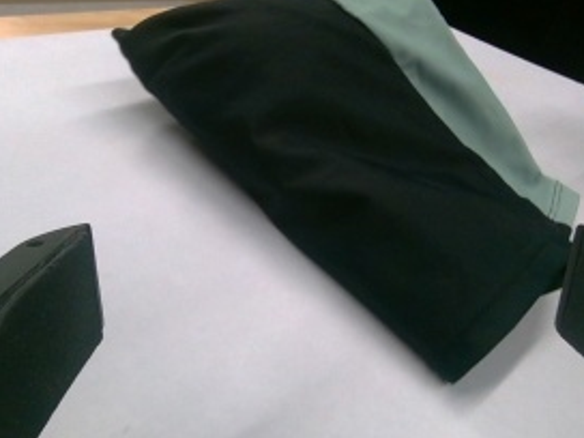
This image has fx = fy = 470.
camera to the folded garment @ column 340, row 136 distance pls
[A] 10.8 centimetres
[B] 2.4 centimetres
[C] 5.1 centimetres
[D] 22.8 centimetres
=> D
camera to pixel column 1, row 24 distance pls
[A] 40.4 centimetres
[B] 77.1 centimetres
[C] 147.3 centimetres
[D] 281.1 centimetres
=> A
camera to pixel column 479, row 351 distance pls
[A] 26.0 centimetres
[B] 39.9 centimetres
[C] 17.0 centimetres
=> C
